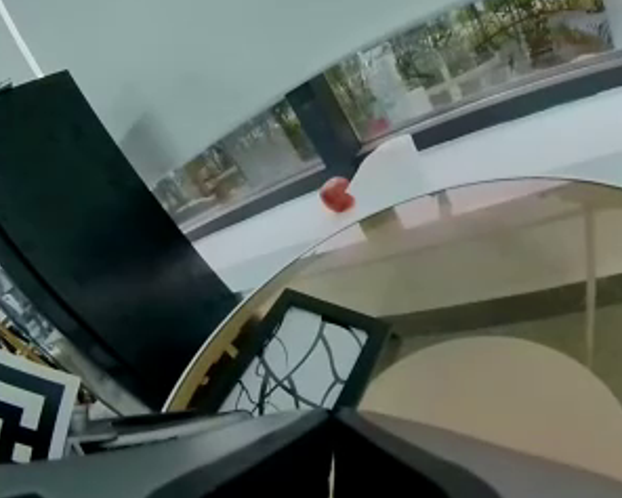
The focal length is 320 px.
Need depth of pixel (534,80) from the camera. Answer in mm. Maybe 616 millimetres.
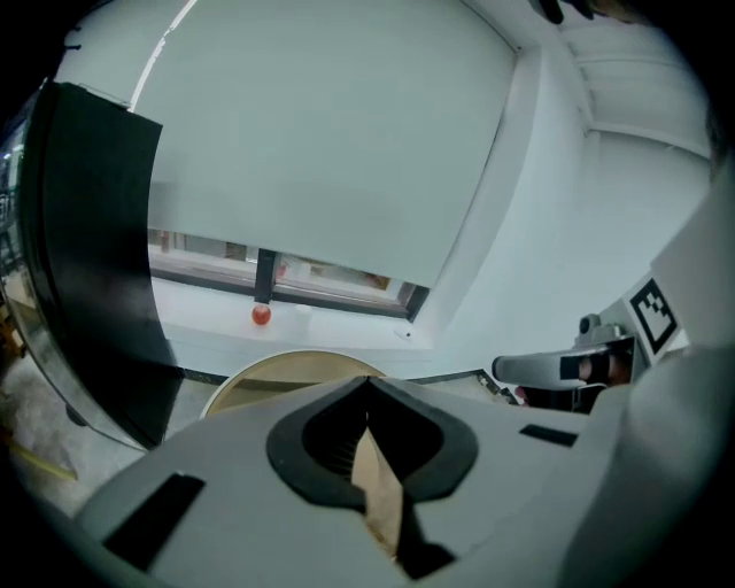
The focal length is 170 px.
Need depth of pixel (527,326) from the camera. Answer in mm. Maybe 1200 millimetres.
